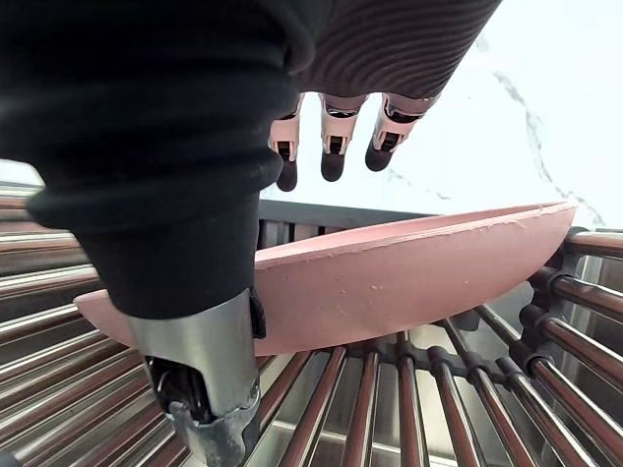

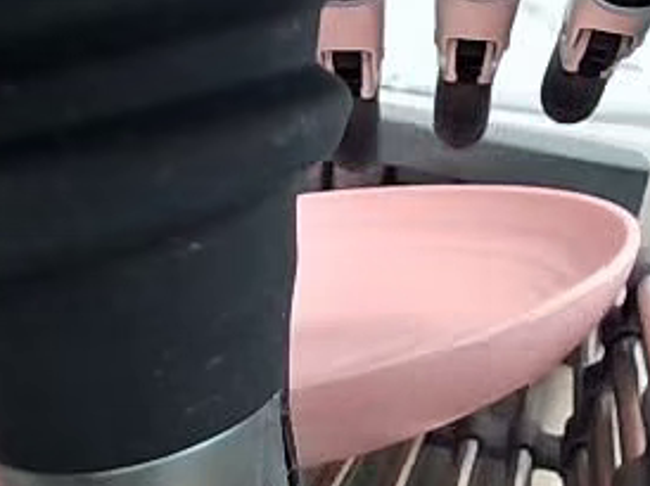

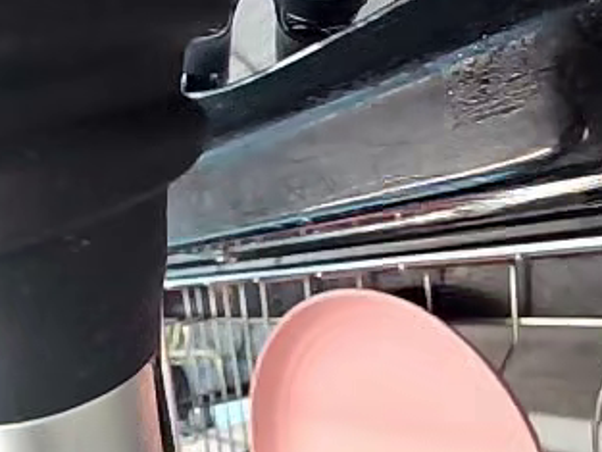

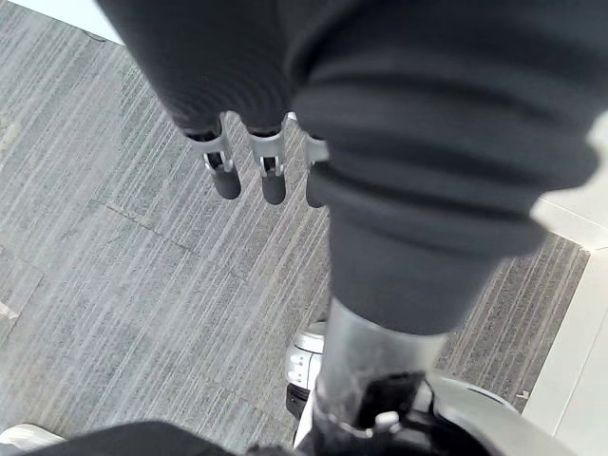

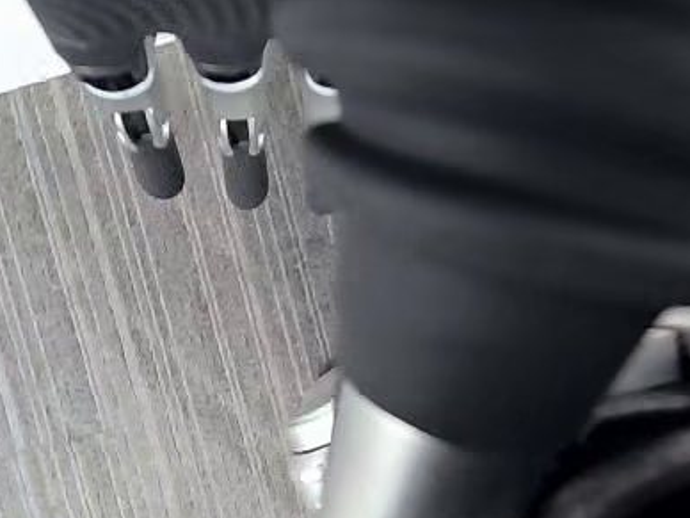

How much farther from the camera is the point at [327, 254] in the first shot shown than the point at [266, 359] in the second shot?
0.028 meters

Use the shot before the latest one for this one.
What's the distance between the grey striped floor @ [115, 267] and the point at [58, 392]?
around 0.266 meters

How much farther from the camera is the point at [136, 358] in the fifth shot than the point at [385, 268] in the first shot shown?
0.445 meters

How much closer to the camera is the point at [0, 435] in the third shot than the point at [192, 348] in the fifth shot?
0.462 meters

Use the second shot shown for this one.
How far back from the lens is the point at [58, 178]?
around 0.046 meters

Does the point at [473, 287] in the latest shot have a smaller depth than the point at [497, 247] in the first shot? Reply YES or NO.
YES

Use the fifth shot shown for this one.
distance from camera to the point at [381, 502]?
around 0.065 meters

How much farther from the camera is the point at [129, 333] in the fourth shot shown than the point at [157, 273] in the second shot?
0.513 meters

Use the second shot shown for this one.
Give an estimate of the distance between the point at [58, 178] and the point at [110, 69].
around 0.007 meters

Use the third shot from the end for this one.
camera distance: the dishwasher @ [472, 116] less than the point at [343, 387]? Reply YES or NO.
YES

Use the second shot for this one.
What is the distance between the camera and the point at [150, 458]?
around 0.056 meters

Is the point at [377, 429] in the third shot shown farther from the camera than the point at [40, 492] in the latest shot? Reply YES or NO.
NO

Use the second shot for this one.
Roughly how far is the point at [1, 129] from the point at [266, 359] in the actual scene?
around 0.026 meters

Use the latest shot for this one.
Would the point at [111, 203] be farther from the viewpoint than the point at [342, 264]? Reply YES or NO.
YES

